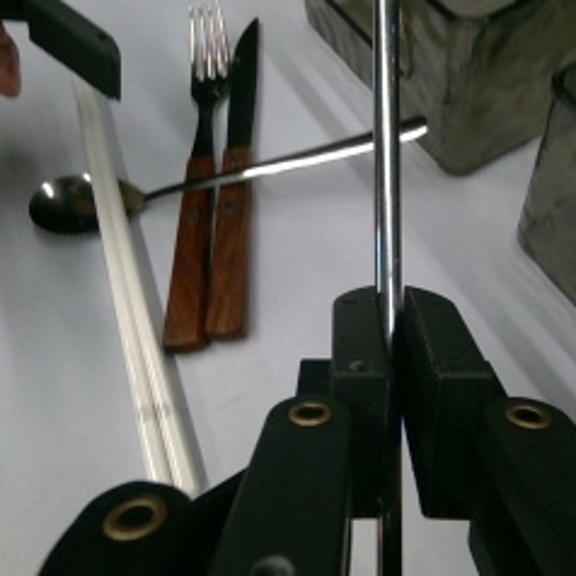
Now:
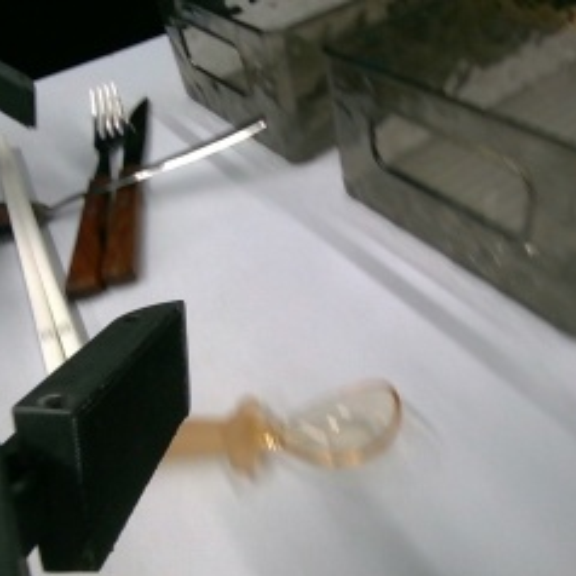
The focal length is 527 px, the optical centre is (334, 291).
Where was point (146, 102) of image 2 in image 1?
[256, 26]
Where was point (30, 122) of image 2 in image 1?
[115, 95]
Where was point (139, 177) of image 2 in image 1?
[249, 175]
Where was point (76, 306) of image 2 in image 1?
[175, 365]
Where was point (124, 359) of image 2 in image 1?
on the gripper
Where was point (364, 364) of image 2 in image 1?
hidden
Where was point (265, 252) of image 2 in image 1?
hidden
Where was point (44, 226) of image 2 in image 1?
[135, 220]
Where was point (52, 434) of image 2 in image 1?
on the gripper
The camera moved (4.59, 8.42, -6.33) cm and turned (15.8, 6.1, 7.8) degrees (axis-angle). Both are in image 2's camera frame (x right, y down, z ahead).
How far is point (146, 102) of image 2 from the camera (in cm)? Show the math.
Same point in image 1: (256, 26)
Lens distortion: small
Corrected for the turn = (256, 26) rotated by (-15.8, -6.1, -7.8) degrees = (183, 201)
Parallax in y = 201 − 102 = 99 px
Pixels from centre = 201 − 291 = -90 px
Depth = (focal length × move down − pixels from centre × move ahead) ÷ parallax = (527 × 8.42 − (-90) × (-6.33)) ÷ 99 = (4437.34 − 569.7) ÷ 99 = 3867.64 ÷ 99 = 39.1 cm
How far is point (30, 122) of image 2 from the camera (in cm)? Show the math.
Same point in image 1: (115, 95)
Lens distortion: small
Corrected for the turn = (115, 95) rotated by (-15.8, -6.1, -7.8) degrees = (45, 277)
Parallax in y = 277 − 122 = 155 px
Pixels from centre = 277 − 291 = -14 px
Depth = (focal length × move down − pixels from centre × move ahead) ÷ parallax = (527 × 8.42 − (-14) × (-6.33)) ÷ 155 = (4437.34 − 88.62) ÷ 155 = 4348.72 ÷ 155 = 28.1 cm
